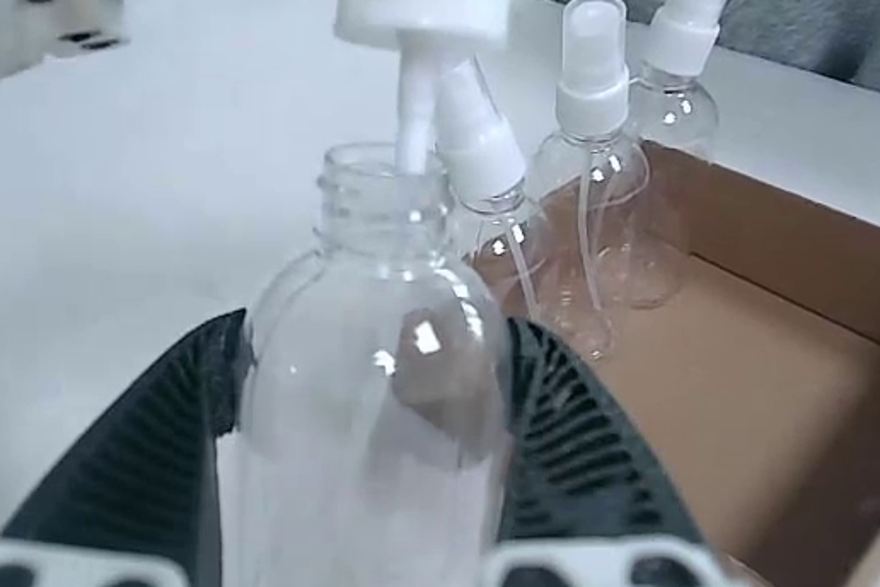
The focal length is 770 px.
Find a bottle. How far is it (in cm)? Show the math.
Pixel: (374, 410)
Endpoints: (246, 383), (509, 388)
Size in pixels = √((509 - 246)² + (388 - 383)²) = 263 px
Physical size ≈ 3.9 cm
Depth = focal length · physical size / size in pixels = 770 · 3.9 / 263 = 11.4 cm
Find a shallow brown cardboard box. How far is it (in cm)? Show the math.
Pixel: (764, 384)
Endpoints: (726, 552), (814, 203)
Size in pixels = √((814 - 726)² + (552 - 203)²) = 360 px
Physical size ≈ 13.6 cm
Depth = focal length · physical size / size in pixels = 770 · 13.6 / 360 = 29.1 cm
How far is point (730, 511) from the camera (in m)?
0.263
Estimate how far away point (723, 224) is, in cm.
33.7
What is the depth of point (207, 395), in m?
0.109
